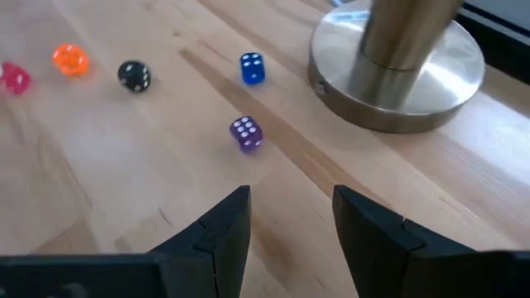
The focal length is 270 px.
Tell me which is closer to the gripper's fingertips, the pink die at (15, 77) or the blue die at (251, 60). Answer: The blue die
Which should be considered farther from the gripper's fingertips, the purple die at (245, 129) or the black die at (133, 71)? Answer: The black die
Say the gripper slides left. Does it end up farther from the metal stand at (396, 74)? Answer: Yep
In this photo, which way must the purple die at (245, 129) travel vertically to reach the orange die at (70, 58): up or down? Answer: Up
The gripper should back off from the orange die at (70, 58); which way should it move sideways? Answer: Right
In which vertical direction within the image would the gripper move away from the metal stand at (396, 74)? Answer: Down
